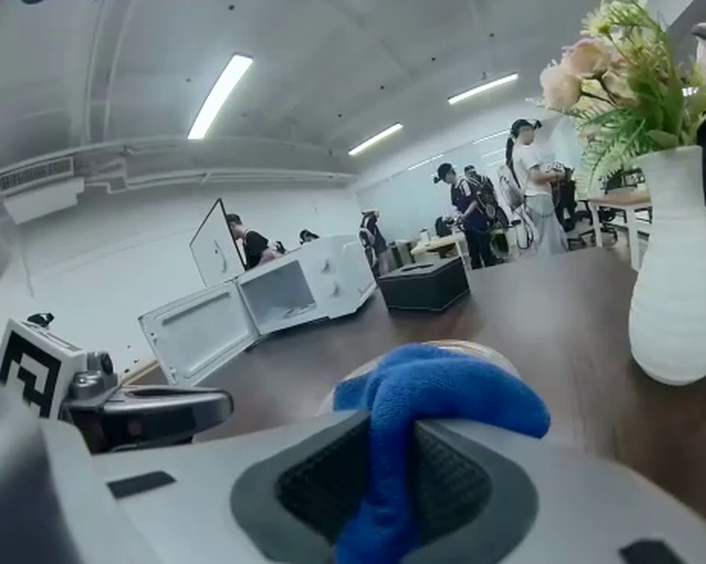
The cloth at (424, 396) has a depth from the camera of 88 mm.
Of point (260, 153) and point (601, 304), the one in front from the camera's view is point (601, 304).
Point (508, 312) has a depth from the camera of 353 mm.
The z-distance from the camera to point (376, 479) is 85 mm.
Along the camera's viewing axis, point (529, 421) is 80 mm out.
